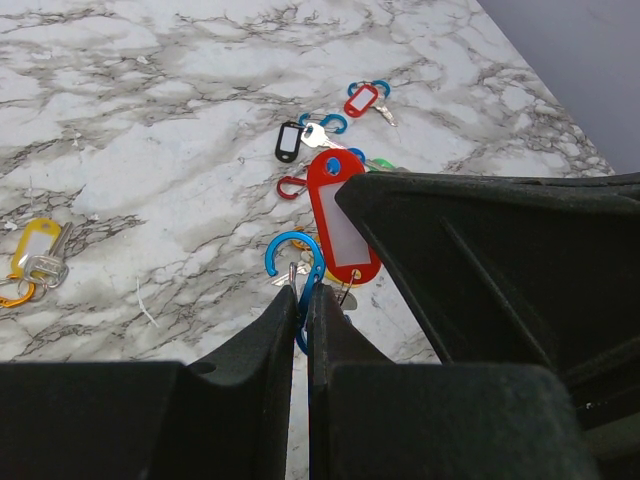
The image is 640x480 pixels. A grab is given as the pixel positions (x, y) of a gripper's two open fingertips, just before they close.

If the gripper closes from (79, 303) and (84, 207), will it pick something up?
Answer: No

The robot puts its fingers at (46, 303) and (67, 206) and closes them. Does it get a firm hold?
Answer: No

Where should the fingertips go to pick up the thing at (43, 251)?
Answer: [[22, 305], [43, 206]]

